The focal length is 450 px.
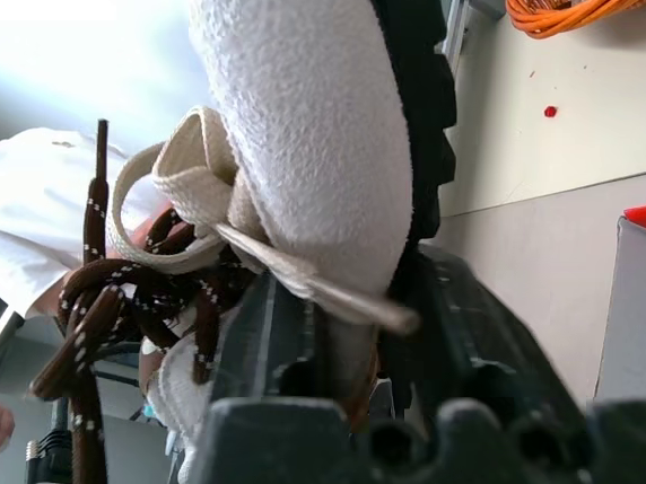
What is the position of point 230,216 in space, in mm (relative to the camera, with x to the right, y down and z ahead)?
(-16, -5, 80)

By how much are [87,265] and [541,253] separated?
0.308 meters

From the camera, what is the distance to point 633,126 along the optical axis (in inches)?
11.21

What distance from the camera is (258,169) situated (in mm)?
65

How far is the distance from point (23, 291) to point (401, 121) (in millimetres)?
999

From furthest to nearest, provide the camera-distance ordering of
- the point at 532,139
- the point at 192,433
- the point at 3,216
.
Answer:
the point at 3,216 > the point at 532,139 > the point at 192,433

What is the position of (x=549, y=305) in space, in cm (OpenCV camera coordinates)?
(15.5, 4.3, 29.9)

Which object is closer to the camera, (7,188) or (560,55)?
(560,55)

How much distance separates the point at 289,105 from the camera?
6.2cm

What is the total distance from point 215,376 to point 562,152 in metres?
0.352

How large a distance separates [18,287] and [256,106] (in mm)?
996

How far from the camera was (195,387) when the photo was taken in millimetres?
102

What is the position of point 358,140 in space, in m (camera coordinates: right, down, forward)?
(0.005, -0.015, 0.063)

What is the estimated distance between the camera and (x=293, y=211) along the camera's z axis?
0.066m

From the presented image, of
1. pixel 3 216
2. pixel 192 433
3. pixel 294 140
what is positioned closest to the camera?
pixel 294 140

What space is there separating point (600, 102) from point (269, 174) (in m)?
0.345

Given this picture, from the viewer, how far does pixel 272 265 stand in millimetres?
70

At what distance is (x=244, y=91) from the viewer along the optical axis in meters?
0.062

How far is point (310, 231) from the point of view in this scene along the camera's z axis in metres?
0.067

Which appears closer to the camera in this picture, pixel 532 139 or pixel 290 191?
pixel 290 191

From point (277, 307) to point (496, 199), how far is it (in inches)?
14.49

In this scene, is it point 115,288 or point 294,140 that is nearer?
point 294,140

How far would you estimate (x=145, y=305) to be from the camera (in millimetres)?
101
